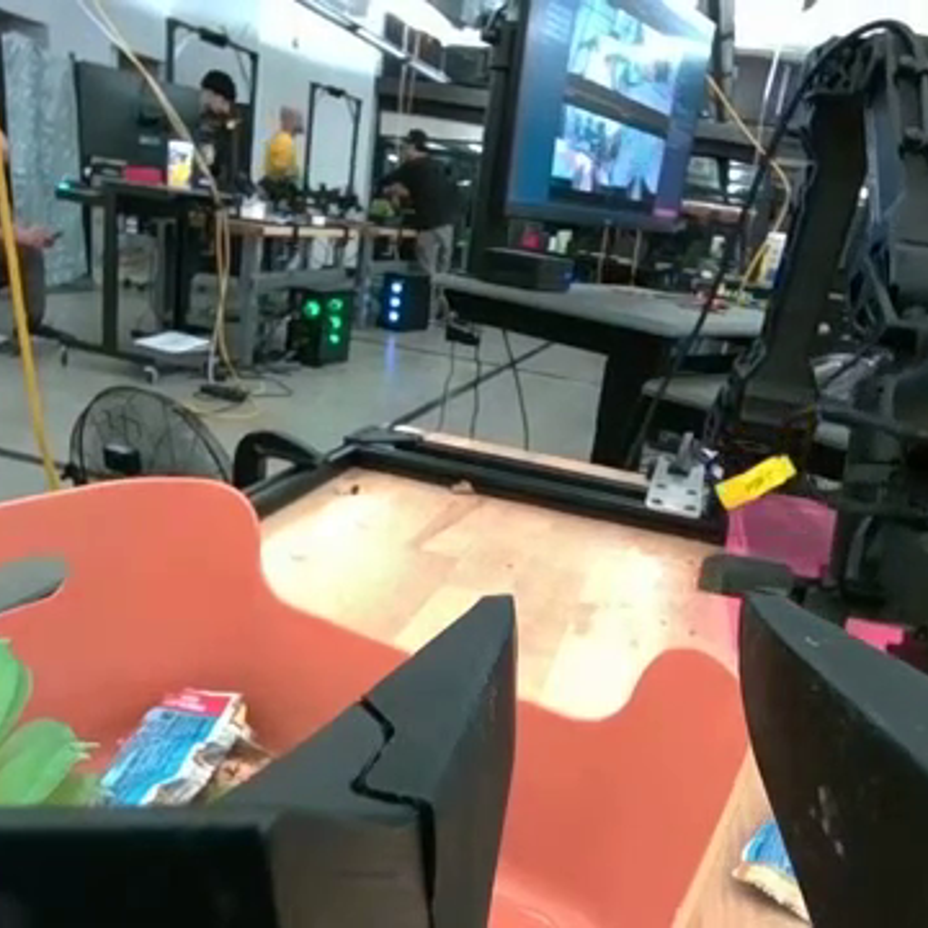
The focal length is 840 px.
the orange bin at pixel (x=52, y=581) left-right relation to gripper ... Left
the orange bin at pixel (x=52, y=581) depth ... 345 mm
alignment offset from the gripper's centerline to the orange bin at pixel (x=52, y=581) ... Left: 216 mm, down: 105 mm
